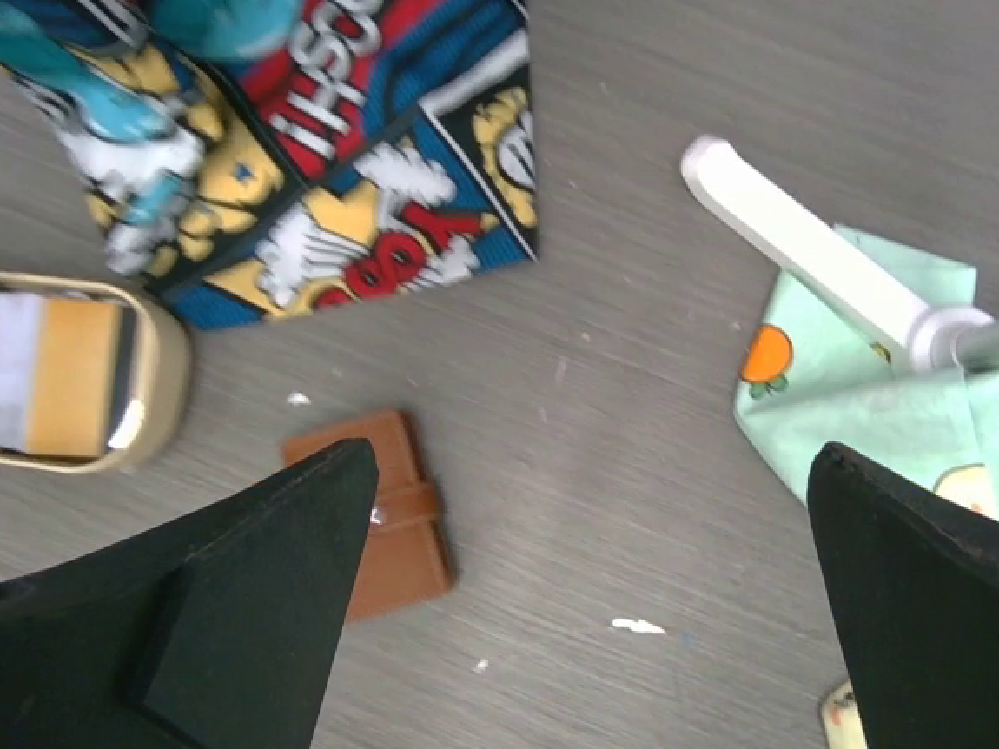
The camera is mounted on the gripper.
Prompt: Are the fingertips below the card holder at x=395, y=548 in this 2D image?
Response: No

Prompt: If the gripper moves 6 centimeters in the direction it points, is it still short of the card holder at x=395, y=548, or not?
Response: Yes

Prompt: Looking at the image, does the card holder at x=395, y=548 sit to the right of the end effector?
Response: No

